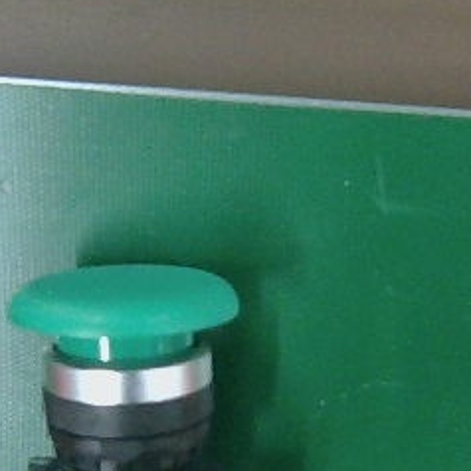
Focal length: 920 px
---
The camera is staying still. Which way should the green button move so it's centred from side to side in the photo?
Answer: right
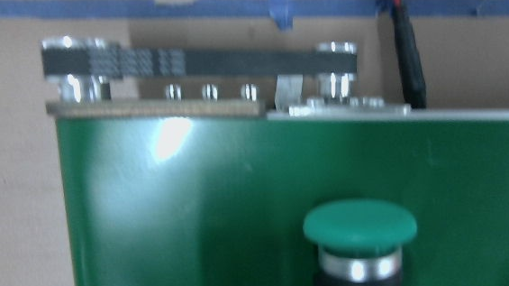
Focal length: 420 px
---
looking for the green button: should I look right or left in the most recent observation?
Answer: right
